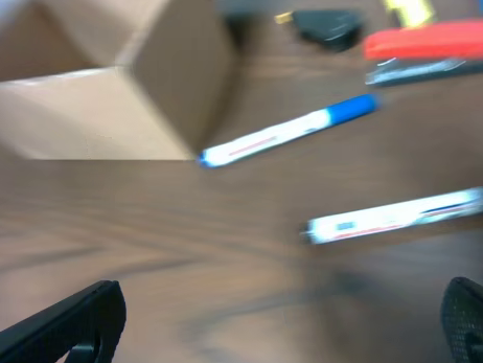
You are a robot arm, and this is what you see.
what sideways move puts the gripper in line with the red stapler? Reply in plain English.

For the fingers to line up with the red stapler, the hand should shift 0.120 m to the right.

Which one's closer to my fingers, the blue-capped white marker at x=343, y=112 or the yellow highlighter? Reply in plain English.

Considering the blue-capped white marker at x=343, y=112 and the yellow highlighter, the one nearest the gripper tips turns out to be the blue-capped white marker.

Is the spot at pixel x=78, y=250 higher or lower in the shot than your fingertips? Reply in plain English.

In the shot, the spot at pixel x=78, y=250 appears higher than the fingertips.

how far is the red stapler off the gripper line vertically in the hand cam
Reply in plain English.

For the arm to point straight at the red stapler, its up/down shift in the gripper's own frame is 0.056 m up.

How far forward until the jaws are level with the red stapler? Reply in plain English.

Along the tool axis, the red stapler sits beyond the tool tip by 0.189 m.

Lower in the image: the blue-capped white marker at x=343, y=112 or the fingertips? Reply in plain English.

In the image, the fingertips appear lower than the blue-capped white marker at x=343, y=112.

